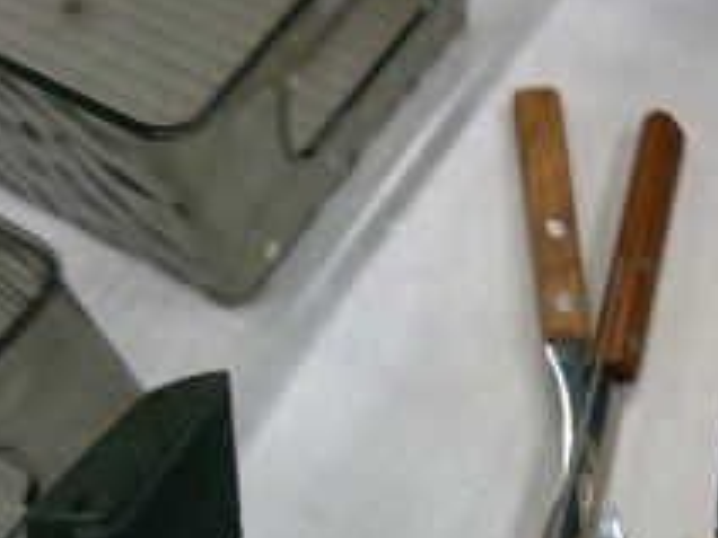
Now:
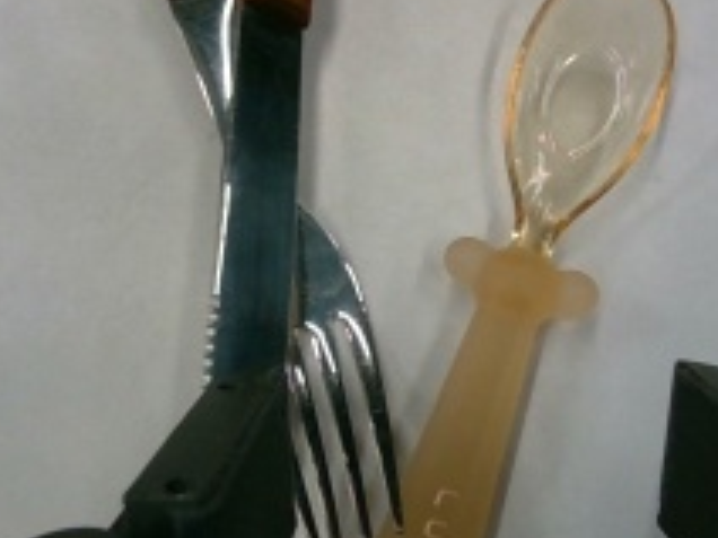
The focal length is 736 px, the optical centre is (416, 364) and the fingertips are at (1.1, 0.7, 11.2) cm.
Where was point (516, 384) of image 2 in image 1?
out of view
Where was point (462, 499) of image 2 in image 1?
out of view
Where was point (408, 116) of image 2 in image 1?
[679, 454]
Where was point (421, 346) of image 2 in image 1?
out of view
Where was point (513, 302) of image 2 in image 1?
out of view
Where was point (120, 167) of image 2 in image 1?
[482, 434]
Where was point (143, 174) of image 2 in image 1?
[497, 442]
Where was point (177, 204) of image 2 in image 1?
[515, 469]
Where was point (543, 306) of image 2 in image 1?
out of view
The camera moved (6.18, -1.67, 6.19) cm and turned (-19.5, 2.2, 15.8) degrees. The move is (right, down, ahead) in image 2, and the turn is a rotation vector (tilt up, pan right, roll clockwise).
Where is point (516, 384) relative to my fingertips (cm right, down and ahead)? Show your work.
Match in image 1: out of view, so can't triangulate
Depth ≈ 12.6 cm
Right of the camera = (x − centre x) × depth / focal length = (516 − 416) × 12.6 / 736 = 1.7 cm
Down from the camera = (y − centre y) × depth / focal length = (384 − 364) × 12.6 / 736 = 0.3 cm
From the fingertips = (right, down, depth) − fingertips = (1.7, 0.3, 12.6) − (1.1, 0.7, 11.2) = (0.6, -0.4, 1.4) cm
Would the fingertips close on that exact spot? maybe
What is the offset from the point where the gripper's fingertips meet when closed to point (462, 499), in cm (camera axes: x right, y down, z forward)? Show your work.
Match in image 1: out of view, so can't triangulate
Depth ≈ 12.1 cm
Right of the camera = (x − centre x) × depth / focal length = (462 − 416) × 12.1 / 736 = 0.8 cm
Down from the camera = (y − centre y) × depth / focal length = (499 − 364) × 12.1 / 736 = 2.2 cm
From the fingertips = (right, down, depth) − fingertips = (0.8, 2.2, 12.1) − (1.1, 0.7, 11.2) = (-0.3, 1.5, 0.9) cm
Would the fingertips close on that exact spot? maybe
